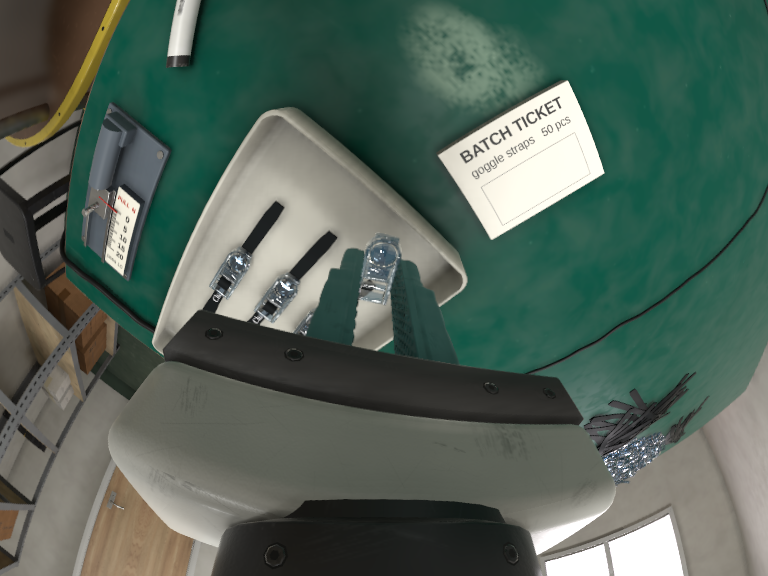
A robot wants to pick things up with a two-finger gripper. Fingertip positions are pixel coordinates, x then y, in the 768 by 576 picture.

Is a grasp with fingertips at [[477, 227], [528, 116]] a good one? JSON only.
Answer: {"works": false, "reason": "finger_hits_object"}

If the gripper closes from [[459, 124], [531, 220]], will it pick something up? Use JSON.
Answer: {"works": true}

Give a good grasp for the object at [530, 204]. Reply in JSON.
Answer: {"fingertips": [[495, 102], [550, 209]]}

